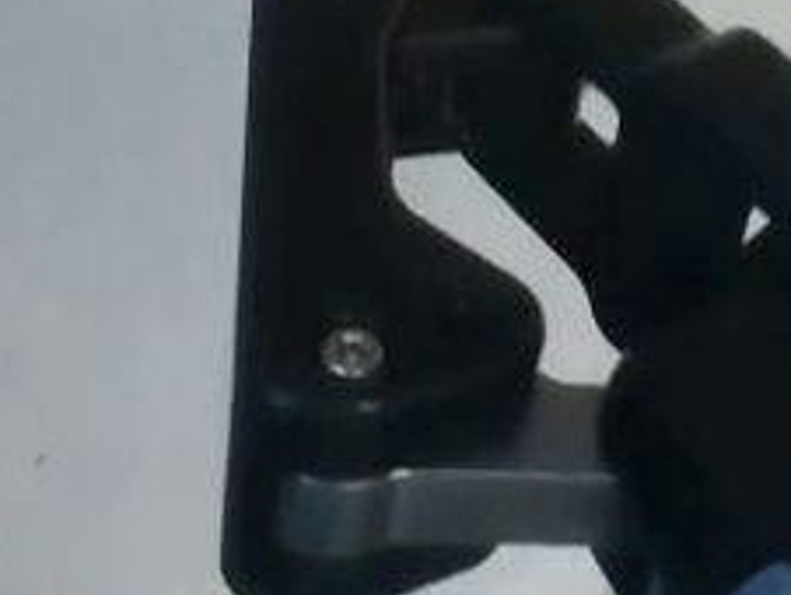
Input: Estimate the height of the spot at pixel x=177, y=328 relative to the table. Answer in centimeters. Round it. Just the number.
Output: 0
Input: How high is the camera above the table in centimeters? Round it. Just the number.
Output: 51
